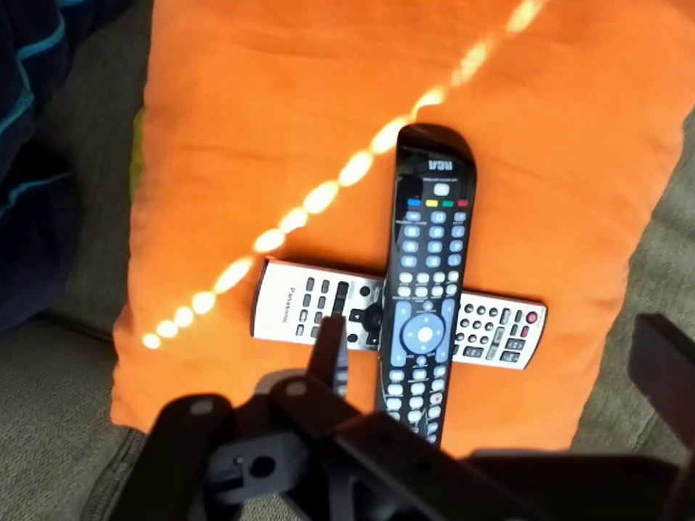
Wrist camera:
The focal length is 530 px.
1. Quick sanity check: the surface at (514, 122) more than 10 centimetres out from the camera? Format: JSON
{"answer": true}
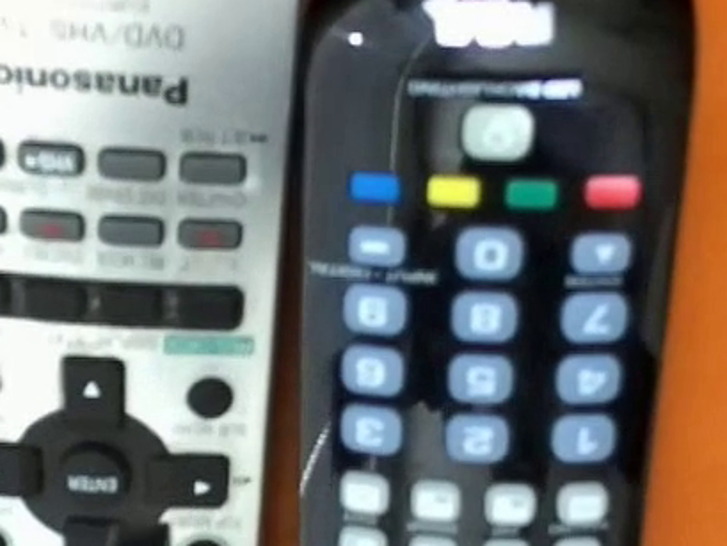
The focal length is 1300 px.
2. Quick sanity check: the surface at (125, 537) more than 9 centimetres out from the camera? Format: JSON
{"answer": true}
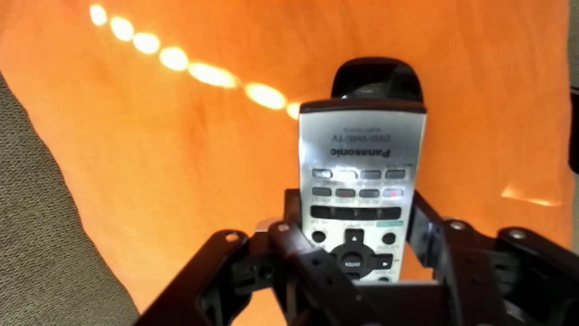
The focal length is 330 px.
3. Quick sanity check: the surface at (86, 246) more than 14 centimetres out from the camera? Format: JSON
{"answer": true}
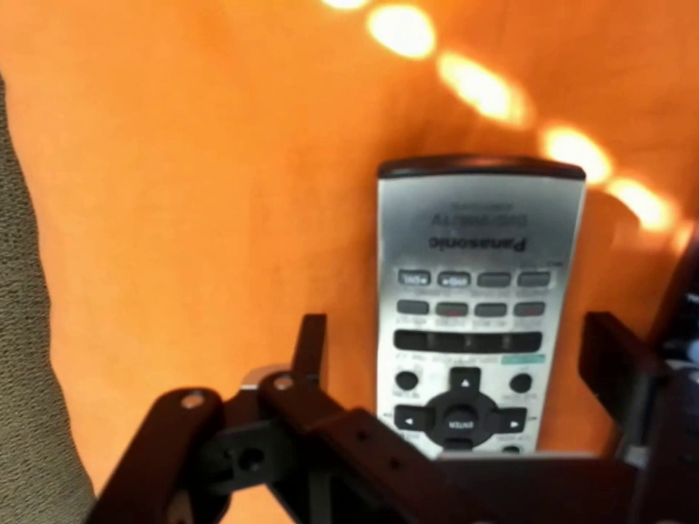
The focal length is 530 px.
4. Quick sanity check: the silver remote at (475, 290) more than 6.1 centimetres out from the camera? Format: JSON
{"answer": true}
